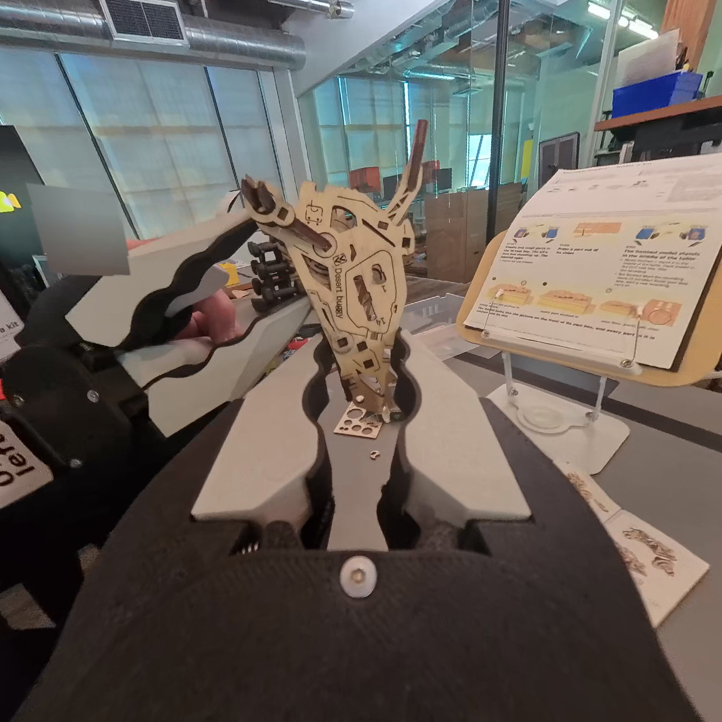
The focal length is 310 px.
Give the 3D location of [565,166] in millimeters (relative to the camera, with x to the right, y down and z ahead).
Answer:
(1358, -1295, 2063)

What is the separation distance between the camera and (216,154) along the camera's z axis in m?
4.420

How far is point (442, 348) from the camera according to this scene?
2.611ft

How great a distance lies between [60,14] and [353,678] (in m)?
4.915

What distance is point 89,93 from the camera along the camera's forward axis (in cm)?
355.0

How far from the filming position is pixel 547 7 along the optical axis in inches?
117.53

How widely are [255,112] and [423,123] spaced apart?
5.873 m

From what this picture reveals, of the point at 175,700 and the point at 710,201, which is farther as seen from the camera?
the point at 710,201

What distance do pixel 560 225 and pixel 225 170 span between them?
528.3cm

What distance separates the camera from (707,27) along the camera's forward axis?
5.614 feet

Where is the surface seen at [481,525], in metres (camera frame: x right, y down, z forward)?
(0.024, 0.032, 0.061)

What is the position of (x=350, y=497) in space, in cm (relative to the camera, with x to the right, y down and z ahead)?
(-1.7, 21.3, 48.5)

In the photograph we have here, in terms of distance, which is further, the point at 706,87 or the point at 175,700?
the point at 706,87

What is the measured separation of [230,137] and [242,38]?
113.6cm

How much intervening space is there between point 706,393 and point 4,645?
989 mm

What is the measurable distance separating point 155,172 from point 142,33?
55.12 inches

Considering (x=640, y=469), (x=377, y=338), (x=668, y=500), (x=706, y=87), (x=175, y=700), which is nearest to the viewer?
(x=175, y=700)

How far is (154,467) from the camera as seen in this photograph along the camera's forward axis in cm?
15.8

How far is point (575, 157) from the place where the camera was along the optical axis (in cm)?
199.4

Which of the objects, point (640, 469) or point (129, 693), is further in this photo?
point (640, 469)

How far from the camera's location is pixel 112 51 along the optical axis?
354.1 cm

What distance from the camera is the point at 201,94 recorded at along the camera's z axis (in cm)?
413.2

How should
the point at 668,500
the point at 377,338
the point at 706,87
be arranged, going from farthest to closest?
the point at 706,87, the point at 668,500, the point at 377,338
